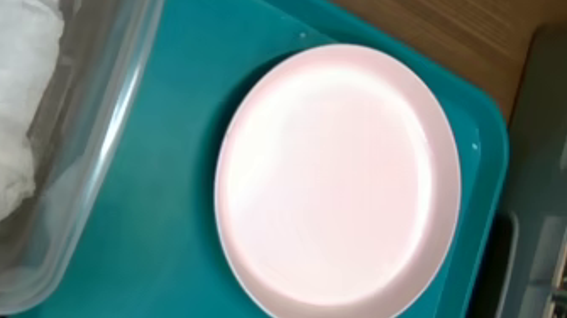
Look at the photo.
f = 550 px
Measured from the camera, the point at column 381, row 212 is 0.385 m away.
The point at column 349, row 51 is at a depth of 0.355 m.
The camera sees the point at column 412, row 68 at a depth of 0.392 m.
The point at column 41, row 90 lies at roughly 0.272 m from the camera.
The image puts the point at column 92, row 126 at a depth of 0.214 m.
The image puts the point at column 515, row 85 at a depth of 0.452 m.
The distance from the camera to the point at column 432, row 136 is 0.390 m.
